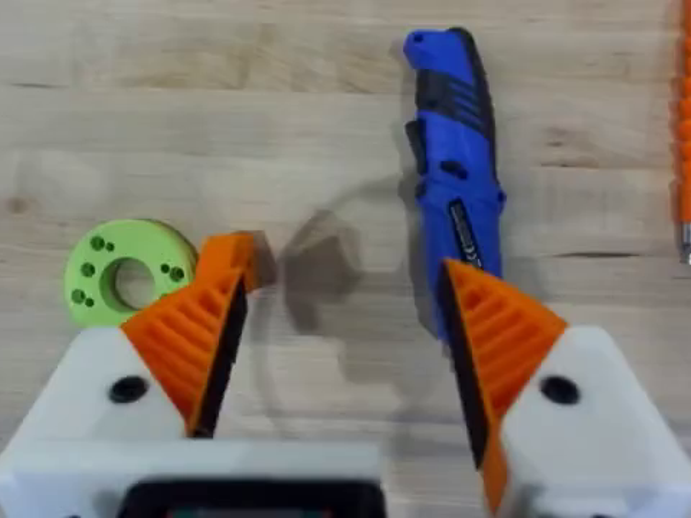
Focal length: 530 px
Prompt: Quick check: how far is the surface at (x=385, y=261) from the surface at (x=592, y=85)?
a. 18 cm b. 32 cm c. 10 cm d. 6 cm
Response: a.

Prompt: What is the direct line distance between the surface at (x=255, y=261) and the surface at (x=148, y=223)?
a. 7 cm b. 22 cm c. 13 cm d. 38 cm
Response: a.

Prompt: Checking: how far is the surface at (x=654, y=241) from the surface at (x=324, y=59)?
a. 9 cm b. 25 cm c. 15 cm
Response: b.

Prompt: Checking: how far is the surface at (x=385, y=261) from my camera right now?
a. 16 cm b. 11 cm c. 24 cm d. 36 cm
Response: d.

